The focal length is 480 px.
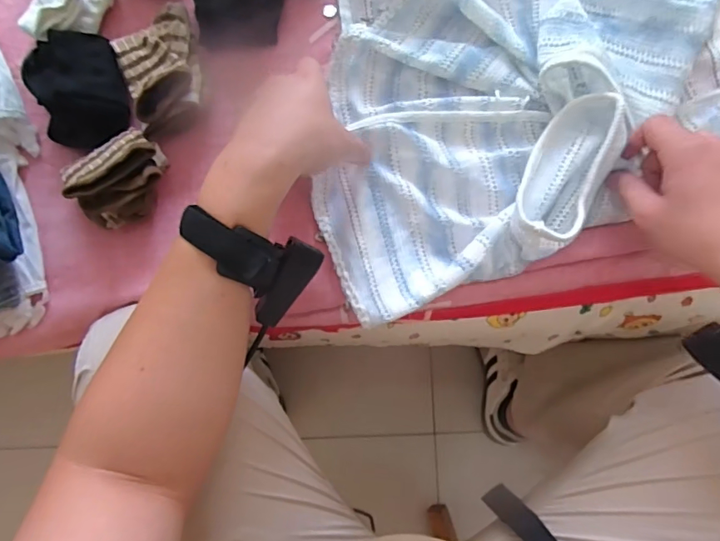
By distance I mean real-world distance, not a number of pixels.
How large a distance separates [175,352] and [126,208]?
0.18 metres

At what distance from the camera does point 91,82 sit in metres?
0.44

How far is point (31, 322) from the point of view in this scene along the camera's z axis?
0.43 m

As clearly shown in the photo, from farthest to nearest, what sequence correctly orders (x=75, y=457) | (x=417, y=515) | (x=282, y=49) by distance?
(x=417, y=515) > (x=282, y=49) > (x=75, y=457)

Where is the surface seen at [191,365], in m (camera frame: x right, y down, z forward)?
(-0.113, 0.063, 0.310)

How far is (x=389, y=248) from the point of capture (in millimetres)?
452

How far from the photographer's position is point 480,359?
0.93 meters

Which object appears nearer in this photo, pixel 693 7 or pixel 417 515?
pixel 693 7

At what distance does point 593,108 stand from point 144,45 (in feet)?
1.40

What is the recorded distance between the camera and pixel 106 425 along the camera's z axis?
0.29 meters

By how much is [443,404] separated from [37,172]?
2.506ft

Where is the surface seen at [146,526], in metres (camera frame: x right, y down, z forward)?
(-0.123, 0.147, 0.264)

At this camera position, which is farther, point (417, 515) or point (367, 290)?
point (417, 515)

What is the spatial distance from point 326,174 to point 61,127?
10.22 inches

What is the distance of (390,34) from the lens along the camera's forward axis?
0.48 metres

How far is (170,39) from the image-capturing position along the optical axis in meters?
0.46

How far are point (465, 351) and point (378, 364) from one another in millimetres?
170

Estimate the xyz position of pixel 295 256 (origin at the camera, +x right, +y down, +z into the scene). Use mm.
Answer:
(-50, -11, 361)

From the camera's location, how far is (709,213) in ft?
1.19

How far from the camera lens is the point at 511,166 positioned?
462 millimetres

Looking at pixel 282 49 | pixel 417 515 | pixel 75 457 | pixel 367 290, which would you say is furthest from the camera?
pixel 417 515

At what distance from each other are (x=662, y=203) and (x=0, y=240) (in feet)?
1.73

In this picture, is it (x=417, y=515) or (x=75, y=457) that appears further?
(x=417, y=515)
